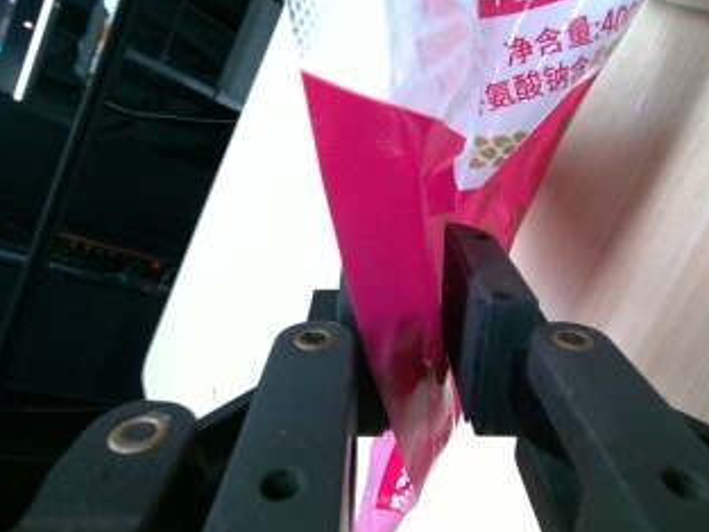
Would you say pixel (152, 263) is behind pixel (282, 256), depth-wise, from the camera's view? yes
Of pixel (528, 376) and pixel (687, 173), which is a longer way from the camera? pixel (687, 173)
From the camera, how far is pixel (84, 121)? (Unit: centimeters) about 102.1 cm
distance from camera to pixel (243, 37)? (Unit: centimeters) about 149.1 cm
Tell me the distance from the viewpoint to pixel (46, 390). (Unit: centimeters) about 132.7 cm
